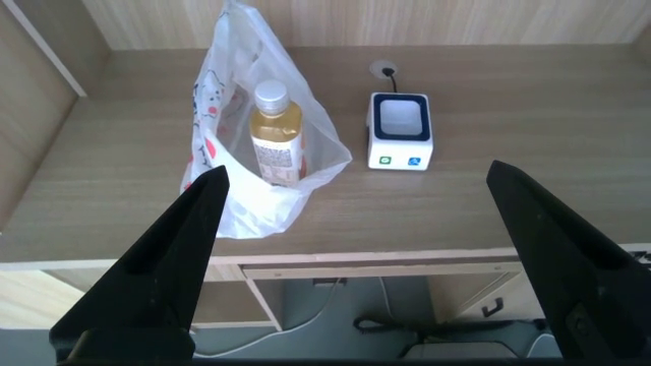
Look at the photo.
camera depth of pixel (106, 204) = 502mm
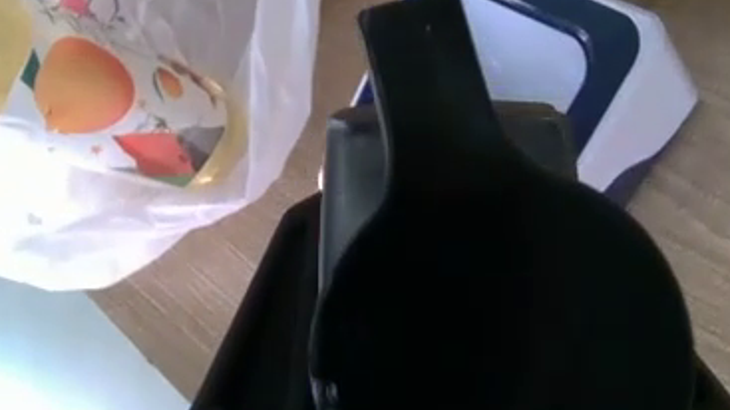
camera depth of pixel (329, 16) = 338mm
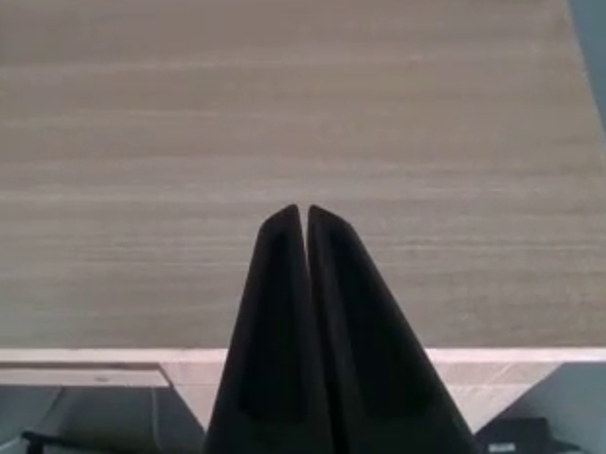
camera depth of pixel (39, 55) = 564mm
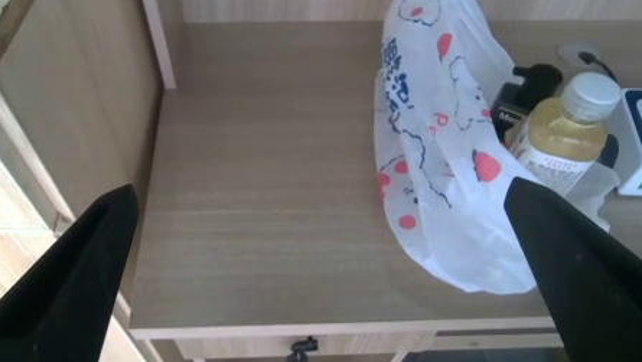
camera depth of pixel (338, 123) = 605mm
